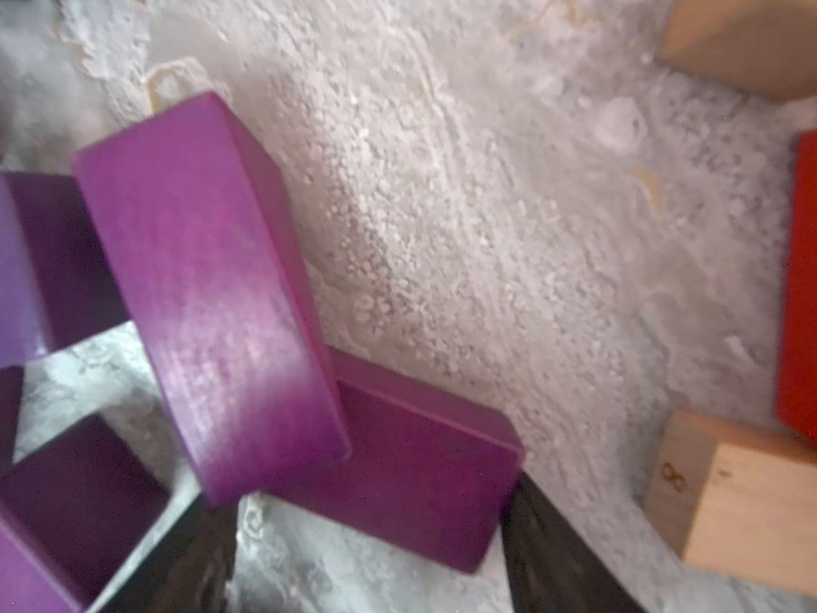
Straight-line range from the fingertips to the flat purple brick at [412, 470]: 0.7 inches.
